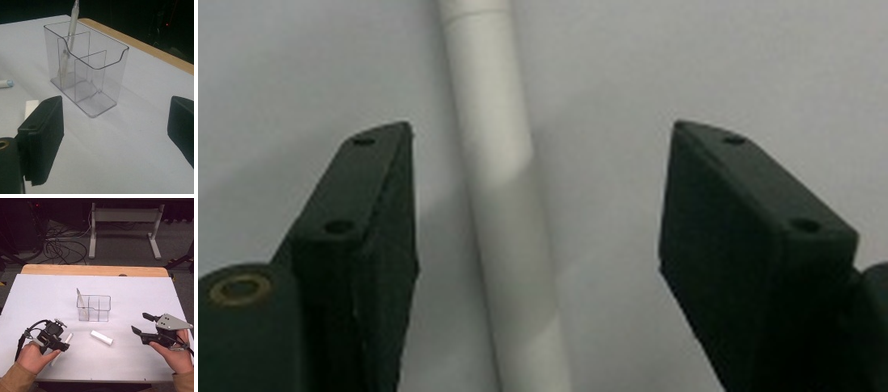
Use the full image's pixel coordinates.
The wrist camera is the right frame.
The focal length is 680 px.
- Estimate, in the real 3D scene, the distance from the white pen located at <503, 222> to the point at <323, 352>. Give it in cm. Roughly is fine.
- 5 centimetres
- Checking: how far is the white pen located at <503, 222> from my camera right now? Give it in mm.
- 120 millimetres
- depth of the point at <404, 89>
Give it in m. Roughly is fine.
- 0.13 metres
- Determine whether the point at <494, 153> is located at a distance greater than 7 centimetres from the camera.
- yes
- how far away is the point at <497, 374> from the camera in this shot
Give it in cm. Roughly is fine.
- 13 centimetres
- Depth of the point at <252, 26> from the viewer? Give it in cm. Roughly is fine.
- 12 centimetres
